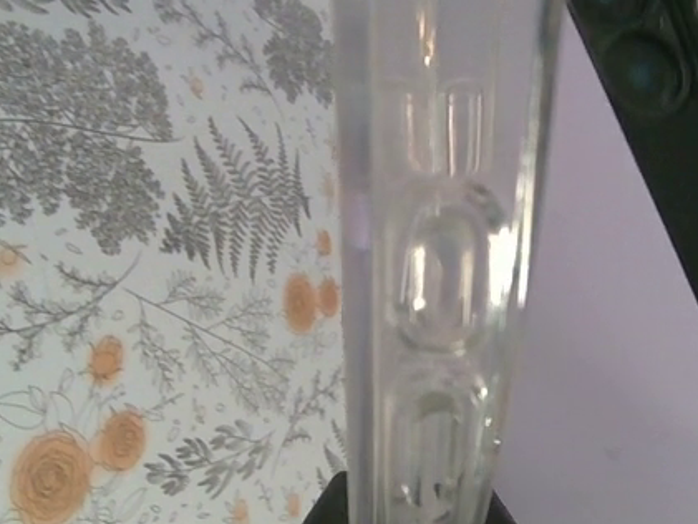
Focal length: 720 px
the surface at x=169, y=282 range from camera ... 378 mm
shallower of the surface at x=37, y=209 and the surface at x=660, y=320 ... The surface at x=37, y=209
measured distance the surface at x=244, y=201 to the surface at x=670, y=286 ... 479 mm
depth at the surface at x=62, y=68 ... 325 mm
